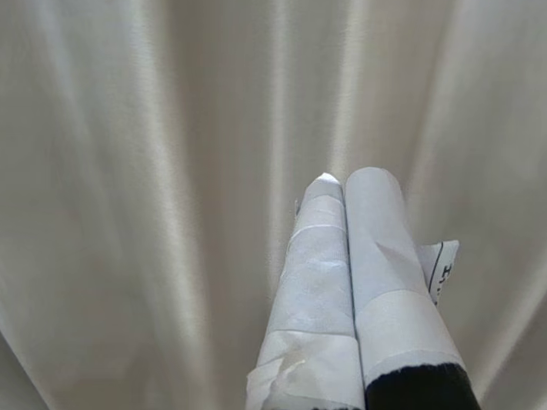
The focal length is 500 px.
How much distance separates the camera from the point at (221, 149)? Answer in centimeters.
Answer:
42.5
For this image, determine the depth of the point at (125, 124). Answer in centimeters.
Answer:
40.7
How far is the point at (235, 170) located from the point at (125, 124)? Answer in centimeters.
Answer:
9.8
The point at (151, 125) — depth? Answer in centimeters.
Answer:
40.8
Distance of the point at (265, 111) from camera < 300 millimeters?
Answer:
No
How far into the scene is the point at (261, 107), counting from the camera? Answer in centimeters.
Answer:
39.8
